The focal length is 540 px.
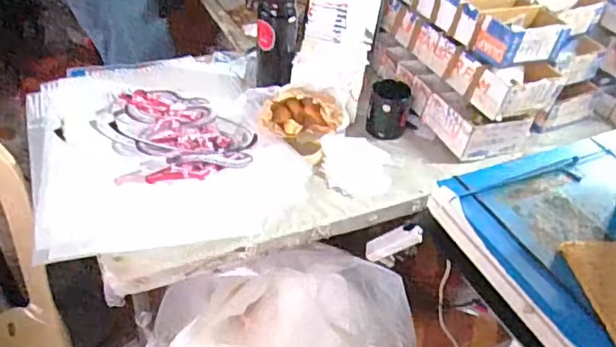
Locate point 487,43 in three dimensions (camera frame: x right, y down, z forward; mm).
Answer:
(334, -242, 1002)

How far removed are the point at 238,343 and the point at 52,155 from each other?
524 mm

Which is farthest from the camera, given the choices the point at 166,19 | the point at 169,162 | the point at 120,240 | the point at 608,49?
the point at 166,19

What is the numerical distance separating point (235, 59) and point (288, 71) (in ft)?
0.736

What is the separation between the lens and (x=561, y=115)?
1108 millimetres

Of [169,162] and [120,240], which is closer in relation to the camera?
[120,240]

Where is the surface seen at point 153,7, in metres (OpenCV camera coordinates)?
(-0.472, -0.508, 1.641)

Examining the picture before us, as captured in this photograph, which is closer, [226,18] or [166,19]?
[226,18]

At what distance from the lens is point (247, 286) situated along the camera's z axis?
3.558 ft

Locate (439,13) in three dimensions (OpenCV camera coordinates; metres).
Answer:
(0.270, -0.330, 1.103)

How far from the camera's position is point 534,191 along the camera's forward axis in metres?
0.725

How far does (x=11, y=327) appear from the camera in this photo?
3.592 feet

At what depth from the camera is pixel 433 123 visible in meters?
1.088

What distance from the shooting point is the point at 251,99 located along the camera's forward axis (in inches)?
41.15

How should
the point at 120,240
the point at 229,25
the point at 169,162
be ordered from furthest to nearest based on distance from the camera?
the point at 229,25, the point at 169,162, the point at 120,240

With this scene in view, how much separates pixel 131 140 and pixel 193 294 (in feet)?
1.127

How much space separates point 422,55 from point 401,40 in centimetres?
10.3

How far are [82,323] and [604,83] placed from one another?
4.728ft

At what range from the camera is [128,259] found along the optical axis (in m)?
0.789

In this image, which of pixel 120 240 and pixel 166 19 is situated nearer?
pixel 120 240

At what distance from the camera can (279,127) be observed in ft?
3.408

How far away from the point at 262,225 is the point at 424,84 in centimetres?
47.1

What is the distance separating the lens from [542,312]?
591mm
